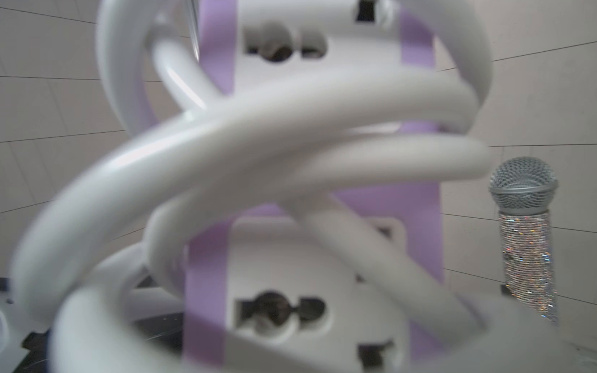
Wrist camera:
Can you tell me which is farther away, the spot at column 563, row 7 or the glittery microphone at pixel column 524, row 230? The spot at column 563, row 7
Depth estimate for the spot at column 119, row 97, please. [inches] Roughly 2.5 inches
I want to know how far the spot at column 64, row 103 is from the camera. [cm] Roughly 61.4 centimeters
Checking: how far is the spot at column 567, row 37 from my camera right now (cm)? Roughly 34.5 centimeters
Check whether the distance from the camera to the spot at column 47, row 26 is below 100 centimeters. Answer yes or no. Yes
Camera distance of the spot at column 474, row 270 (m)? Roughly 0.490 meters
